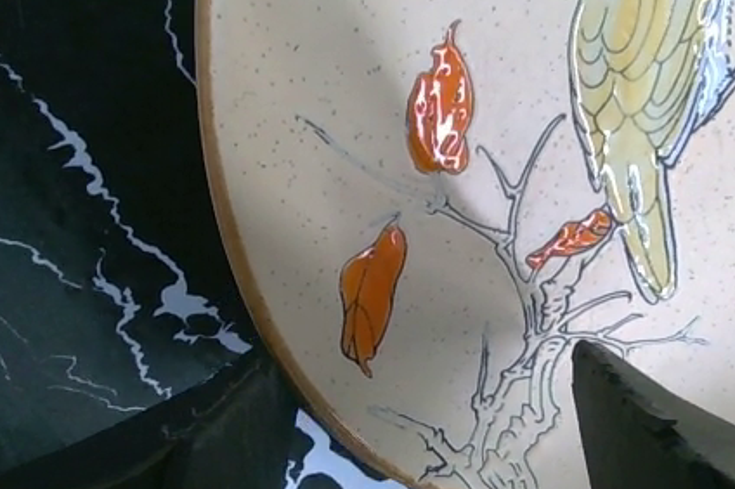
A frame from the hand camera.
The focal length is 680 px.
After giving the photo a quarter turn to the left, is the gripper above or below the bird drawing?
(a) above
(b) below
b

If the image were rotated by two quarter turns, would the bird drawing sit on the right or left?
(a) right
(b) left
b

